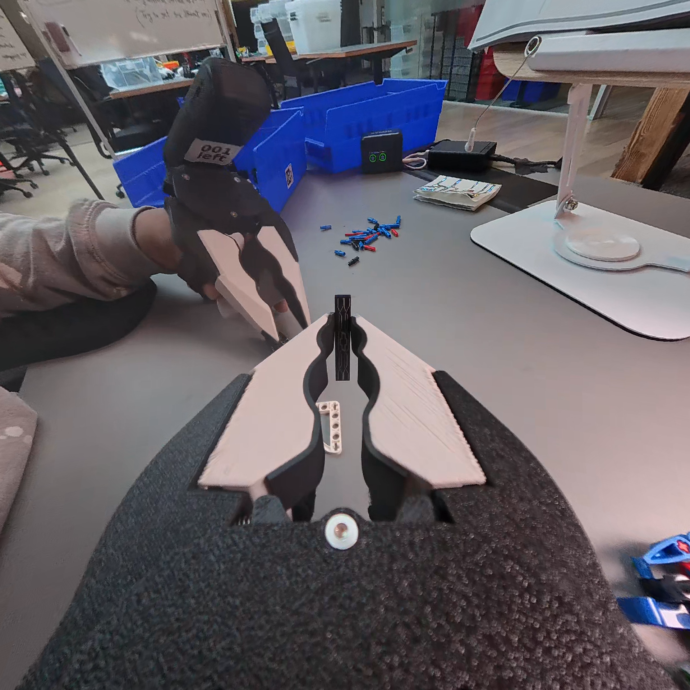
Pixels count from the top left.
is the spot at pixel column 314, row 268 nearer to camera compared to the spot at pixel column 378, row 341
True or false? False.
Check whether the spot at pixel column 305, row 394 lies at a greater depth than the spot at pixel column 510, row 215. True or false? False.
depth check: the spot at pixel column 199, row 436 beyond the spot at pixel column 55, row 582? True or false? False.
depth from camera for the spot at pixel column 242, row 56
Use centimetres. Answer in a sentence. In camera coordinates, the spot at pixel column 242, row 56 has a depth of 424.4 cm.
